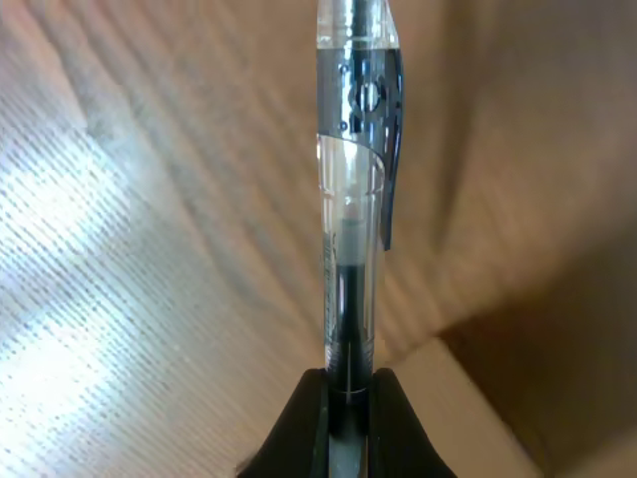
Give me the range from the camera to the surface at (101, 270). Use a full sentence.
The surface at (101, 270) has a depth from the camera of 0.194 m.
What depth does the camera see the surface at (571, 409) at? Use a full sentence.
The estimated depth of the surface at (571, 409) from the camera is 0.253 m.
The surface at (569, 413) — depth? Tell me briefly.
The depth of the surface at (569, 413) is 0.254 m.
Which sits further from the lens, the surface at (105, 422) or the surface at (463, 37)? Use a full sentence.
Measured from the camera, the farther of the surface at (463, 37) and the surface at (105, 422) is the surface at (105, 422).
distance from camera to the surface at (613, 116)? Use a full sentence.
In this image, the depth of the surface at (613, 116) is roughly 0.197 m.
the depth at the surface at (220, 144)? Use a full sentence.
The distance between the lens and the surface at (220, 144) is 0.183 m.
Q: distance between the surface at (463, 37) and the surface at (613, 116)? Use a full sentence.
The surface at (463, 37) and the surface at (613, 116) sit about 0.086 m from each other.
